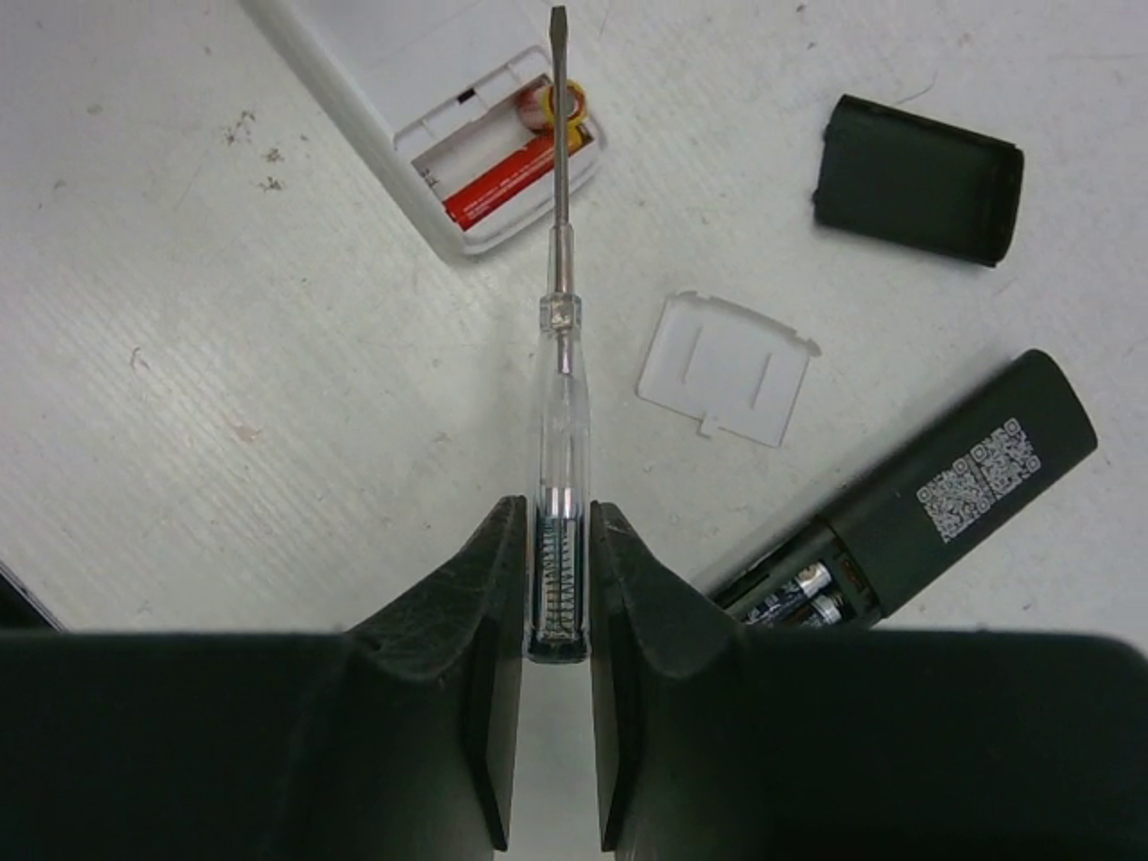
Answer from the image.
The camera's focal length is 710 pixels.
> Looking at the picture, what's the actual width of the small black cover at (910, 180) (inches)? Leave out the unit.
1.5
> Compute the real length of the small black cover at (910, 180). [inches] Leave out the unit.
2.5
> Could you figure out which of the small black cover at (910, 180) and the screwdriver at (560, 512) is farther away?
small black cover
